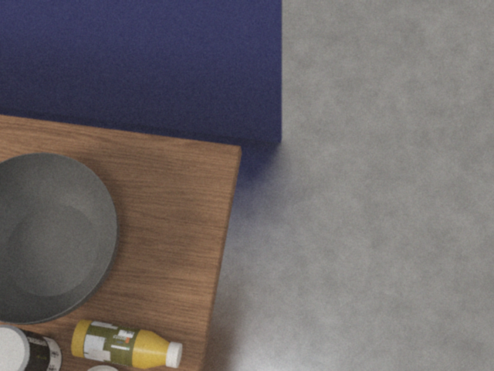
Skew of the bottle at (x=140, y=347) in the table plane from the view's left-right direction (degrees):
10°
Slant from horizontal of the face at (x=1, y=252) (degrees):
38°
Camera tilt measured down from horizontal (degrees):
71°
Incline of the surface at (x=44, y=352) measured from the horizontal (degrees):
90°
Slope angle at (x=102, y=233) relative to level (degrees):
39°
